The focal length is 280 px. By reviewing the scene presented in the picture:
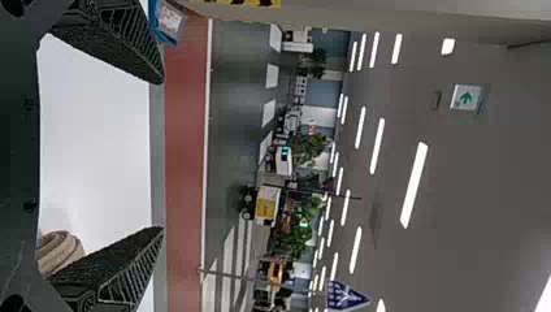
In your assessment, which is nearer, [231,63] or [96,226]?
[96,226]

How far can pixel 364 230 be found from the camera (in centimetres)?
659.1

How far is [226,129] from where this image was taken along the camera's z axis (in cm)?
394.7

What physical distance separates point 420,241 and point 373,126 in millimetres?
3925

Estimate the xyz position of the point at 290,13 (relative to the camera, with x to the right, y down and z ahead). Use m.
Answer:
(0.110, -1.053, 2.090)

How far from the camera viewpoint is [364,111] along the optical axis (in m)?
8.400

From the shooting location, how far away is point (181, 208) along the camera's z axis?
287.1 centimetres

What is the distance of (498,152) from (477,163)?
0.956 feet

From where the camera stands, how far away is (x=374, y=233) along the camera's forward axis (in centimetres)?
571.0

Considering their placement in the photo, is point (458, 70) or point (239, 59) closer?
point (458, 70)

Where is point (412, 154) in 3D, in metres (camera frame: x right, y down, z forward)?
(2.091, -0.012, 4.284)

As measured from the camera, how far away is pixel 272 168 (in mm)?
7806

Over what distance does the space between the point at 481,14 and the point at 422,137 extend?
2514 millimetres

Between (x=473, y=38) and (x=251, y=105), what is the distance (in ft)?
12.026

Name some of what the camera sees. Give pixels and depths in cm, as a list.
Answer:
- towel (59, 250): 29.0 cm

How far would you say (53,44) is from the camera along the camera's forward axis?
0.292 meters

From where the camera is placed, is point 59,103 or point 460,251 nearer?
point 59,103

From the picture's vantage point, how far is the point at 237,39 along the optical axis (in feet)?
12.714
